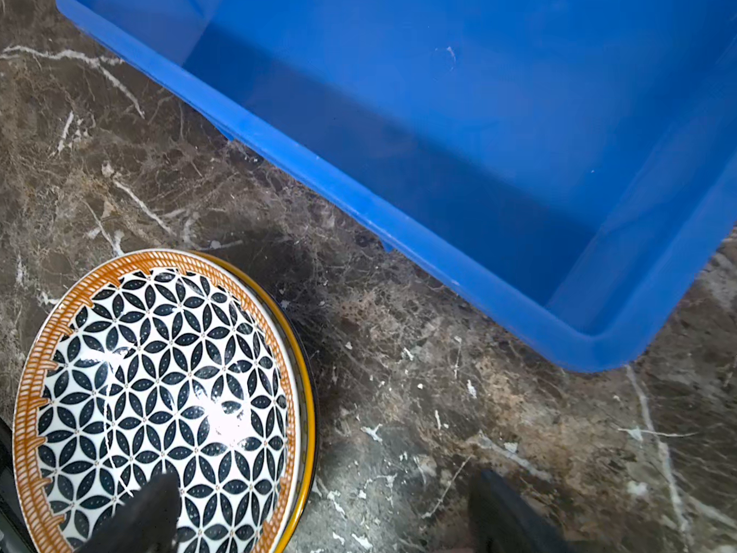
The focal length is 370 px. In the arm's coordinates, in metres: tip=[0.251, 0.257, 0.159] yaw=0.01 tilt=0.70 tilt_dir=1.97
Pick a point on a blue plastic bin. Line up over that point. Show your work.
Blue plastic bin: at (550, 119)
Spot straight below the gripper: (392, 407)
Error right in the picture ~ 0.104 m
Error up in the picture ~ 0.164 m
Picture right, in the arm's axes = (cos(yaw), sin(yaw)) = (cos(0.01), sin(0.01)) = (1.000, 0.010)
Picture up, in the arm's axes = (-sin(yaw), cos(yaw)) = (-0.010, 1.000)
Move = error right * picture right + error up * picture up = 0.104 * (1.000, 0.010) + 0.164 * (-0.010, 1.000) = (0.102, 0.165) m
Goal = tip + move = (0.251, 0.257) + (0.102, 0.165) = (0.353, 0.422) m
Length of the move = sqrt(0.102**2 + 0.165**2) = 0.194 m
Lined up to begin with (within 0.02 m)? 0.194 >= 0.02, so no
